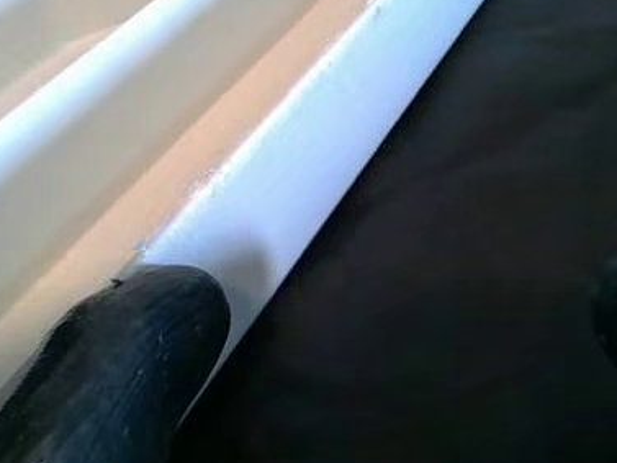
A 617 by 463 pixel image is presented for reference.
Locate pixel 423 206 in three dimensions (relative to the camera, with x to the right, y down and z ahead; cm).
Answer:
(2.5, -0.6, 14.5)

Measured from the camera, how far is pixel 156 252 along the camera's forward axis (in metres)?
0.096

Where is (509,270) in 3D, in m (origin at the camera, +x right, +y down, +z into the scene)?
(0.040, 0.008, 0.130)

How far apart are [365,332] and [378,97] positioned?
0.046m

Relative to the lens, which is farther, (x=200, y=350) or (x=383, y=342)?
(x=383, y=342)

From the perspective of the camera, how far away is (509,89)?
0.168m

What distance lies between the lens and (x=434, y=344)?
0.121 metres

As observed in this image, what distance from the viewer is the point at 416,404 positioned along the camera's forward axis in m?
0.113

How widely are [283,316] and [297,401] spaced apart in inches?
0.74

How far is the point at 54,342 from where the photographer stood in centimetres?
7.2

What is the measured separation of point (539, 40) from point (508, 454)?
12.4 centimetres

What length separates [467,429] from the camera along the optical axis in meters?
0.107

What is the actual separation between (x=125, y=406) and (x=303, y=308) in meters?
0.065

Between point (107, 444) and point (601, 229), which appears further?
point (601, 229)

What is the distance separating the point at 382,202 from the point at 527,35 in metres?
0.077

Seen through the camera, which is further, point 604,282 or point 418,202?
point 418,202

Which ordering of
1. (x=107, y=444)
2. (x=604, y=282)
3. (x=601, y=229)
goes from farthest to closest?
(x=601, y=229), (x=604, y=282), (x=107, y=444)

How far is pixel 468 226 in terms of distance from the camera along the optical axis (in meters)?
0.139

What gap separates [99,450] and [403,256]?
0.084 m

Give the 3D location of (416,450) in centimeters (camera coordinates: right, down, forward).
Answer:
(1.8, 3.5, 10.7)

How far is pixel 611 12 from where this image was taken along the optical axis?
0.608 feet

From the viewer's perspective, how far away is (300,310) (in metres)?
0.132

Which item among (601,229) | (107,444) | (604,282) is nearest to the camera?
(107,444)
